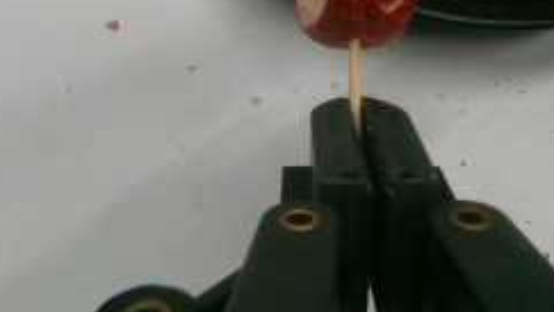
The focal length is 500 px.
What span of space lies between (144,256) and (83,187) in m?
0.026

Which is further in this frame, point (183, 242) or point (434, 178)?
point (183, 242)

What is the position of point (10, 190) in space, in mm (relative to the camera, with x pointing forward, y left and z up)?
(133, 69, -9)

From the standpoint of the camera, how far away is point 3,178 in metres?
0.134

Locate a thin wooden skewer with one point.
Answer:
(354, 74)

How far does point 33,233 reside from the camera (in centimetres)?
12.8

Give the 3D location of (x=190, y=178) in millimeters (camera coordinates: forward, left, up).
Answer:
(139, 24, -6)

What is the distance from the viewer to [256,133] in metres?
0.149

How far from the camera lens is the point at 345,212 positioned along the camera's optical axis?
3.11 inches

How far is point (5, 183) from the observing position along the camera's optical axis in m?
0.134

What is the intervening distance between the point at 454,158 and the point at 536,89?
4.8cm

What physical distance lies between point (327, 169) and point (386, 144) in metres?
0.012

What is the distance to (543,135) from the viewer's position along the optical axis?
0.523 feet

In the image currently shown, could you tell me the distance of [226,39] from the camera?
16.7 cm

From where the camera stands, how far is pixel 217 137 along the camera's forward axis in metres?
0.147

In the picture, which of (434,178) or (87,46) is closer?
(434,178)

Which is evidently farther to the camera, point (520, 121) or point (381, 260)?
point (520, 121)

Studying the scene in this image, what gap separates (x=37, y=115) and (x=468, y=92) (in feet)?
0.449
